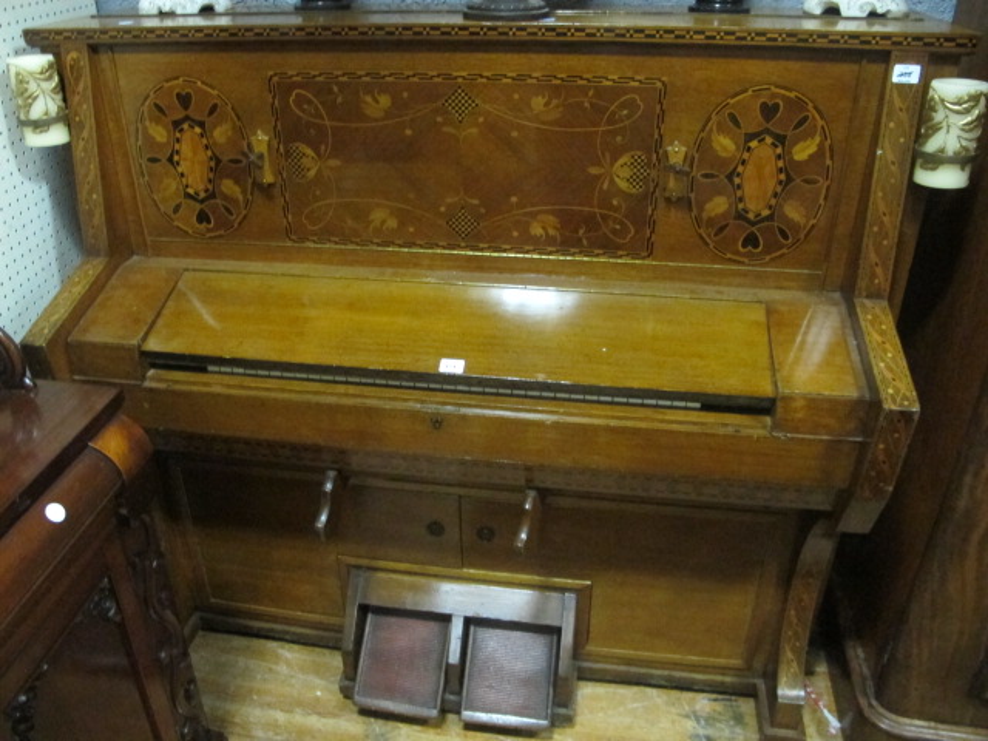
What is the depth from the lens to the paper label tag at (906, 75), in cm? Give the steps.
Edges: (891, 74), (921, 74)
Actual size parallel to the image plane ≈ 4.5 cm
Size in pixels = 921 - 891 = 30 px
Focal length ≈ 810 px
Distance from the camera = focal length × actual size / size in pixels = 810 × 4.5 / 30 = 121.5 cm
